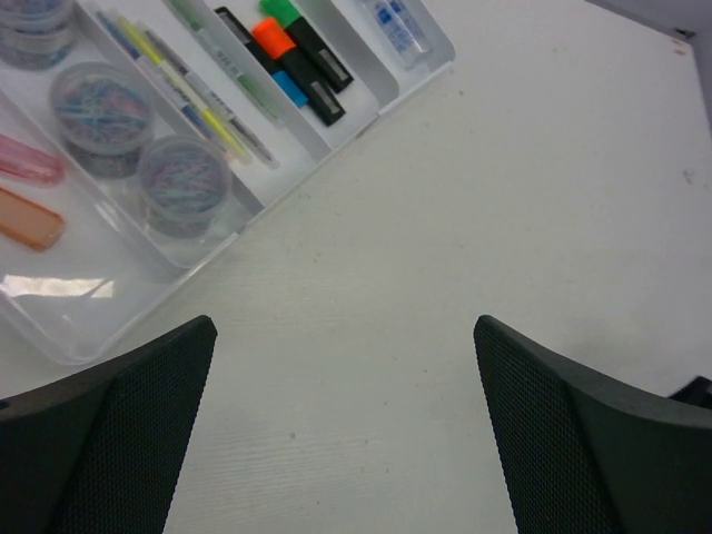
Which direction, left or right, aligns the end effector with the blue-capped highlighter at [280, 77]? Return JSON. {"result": "left"}
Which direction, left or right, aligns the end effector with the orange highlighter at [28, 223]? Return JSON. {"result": "left"}
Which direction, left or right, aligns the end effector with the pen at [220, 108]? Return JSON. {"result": "left"}
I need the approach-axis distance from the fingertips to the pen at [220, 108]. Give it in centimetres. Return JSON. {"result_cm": 25.8}
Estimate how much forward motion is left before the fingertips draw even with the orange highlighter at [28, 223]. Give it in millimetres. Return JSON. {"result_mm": 133}
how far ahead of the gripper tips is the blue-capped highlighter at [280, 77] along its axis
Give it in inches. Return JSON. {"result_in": 11.7}
